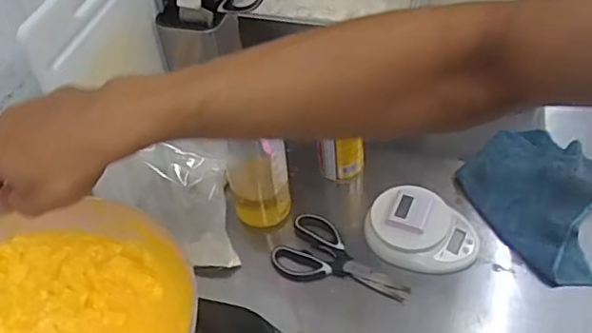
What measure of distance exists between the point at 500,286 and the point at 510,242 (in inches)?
3.07

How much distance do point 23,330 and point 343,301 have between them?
14.85 inches

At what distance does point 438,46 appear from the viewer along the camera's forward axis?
334 mm

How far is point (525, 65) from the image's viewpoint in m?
0.332

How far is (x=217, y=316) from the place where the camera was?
2.079ft

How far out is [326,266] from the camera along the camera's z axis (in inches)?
30.28

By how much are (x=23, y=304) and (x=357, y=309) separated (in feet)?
1.280

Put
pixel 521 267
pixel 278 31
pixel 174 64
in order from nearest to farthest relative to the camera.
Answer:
pixel 521 267
pixel 174 64
pixel 278 31

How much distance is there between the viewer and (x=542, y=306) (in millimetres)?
715

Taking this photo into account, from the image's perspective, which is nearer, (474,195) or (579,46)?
(579,46)

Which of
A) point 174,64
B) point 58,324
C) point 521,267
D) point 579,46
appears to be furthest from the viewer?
point 174,64

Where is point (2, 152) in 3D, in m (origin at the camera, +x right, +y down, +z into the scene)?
(-0.190, -0.009, 0.366)

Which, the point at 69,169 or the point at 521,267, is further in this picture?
the point at 521,267

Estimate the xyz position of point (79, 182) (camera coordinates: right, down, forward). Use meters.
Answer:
(-0.139, 0.010, 0.364)

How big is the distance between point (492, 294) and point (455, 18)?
490 mm

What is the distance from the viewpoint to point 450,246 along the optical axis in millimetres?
756

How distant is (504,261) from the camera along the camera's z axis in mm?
759

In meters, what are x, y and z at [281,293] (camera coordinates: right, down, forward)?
(-0.020, 0.168, 0.749)

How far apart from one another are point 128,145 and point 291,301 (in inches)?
17.53

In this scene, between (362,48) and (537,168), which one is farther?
(537,168)

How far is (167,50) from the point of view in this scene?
82.8 cm

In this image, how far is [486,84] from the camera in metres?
0.344

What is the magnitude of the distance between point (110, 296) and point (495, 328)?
455 millimetres
